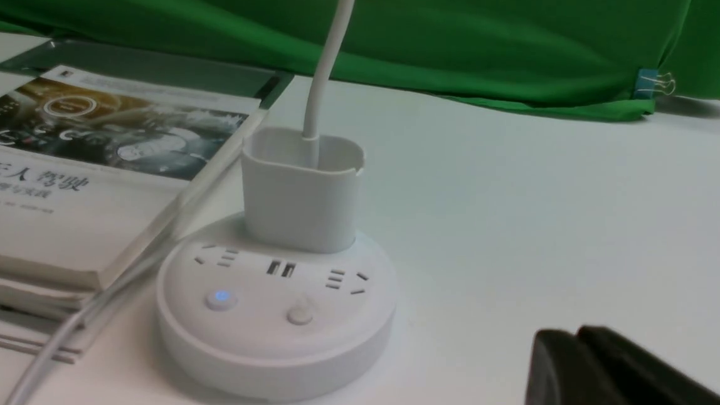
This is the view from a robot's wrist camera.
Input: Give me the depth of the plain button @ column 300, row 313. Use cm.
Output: About 29.3 centimeters
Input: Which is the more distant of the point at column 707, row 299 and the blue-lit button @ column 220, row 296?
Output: The point at column 707, row 299
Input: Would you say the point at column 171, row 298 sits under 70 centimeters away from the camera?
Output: Yes
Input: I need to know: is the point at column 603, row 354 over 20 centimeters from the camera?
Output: No
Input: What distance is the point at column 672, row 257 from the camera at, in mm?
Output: About 424 millimeters
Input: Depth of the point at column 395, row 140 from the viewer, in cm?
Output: About 52.7 centimeters
